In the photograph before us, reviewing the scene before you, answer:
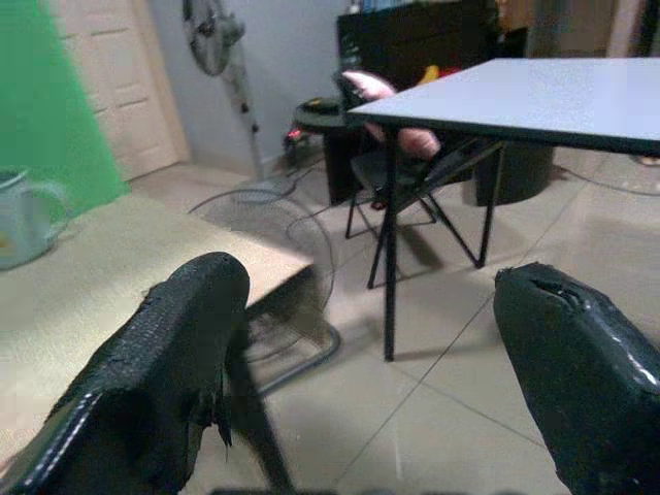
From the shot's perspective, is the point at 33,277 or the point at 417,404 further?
the point at 417,404

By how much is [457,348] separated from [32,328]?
98.2cm

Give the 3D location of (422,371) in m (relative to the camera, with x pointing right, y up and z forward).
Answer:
(0.228, -0.313, 1.055)

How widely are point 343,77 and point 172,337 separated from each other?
4.195 feet

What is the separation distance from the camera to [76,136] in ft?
1.621

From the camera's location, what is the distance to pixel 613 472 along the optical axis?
0.205 ft

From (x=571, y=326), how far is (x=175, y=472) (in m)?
0.071

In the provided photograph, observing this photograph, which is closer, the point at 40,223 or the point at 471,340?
the point at 40,223

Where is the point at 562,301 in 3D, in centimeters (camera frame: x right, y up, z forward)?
(4.1, -1.0, 7.5)

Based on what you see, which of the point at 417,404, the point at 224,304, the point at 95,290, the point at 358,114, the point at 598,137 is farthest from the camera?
the point at 417,404

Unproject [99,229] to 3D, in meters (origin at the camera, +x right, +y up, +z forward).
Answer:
(-0.263, 0.020, 0.475)

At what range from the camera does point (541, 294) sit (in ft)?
0.260

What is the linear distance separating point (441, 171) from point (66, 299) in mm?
844

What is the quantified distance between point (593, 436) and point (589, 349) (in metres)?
0.014

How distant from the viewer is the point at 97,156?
51.5cm

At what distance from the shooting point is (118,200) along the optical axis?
1.774 feet

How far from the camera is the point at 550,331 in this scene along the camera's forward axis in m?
0.077

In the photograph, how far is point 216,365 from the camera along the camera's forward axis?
0.082 meters

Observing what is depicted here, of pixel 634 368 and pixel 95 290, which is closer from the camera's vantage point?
pixel 634 368

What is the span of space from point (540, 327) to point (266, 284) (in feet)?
0.850

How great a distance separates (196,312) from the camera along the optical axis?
7.4 cm

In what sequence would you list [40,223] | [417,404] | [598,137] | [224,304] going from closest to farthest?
[224,304]
[40,223]
[598,137]
[417,404]

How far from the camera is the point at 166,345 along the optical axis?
0.064m
